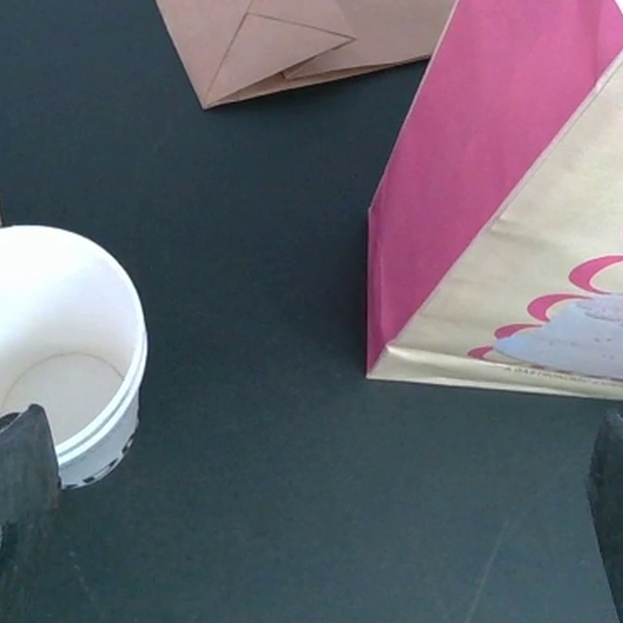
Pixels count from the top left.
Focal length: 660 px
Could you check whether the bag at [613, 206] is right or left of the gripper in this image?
right
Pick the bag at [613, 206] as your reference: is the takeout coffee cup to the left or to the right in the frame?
left
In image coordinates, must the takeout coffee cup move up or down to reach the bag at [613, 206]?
up
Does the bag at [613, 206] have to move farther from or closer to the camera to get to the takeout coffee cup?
farther
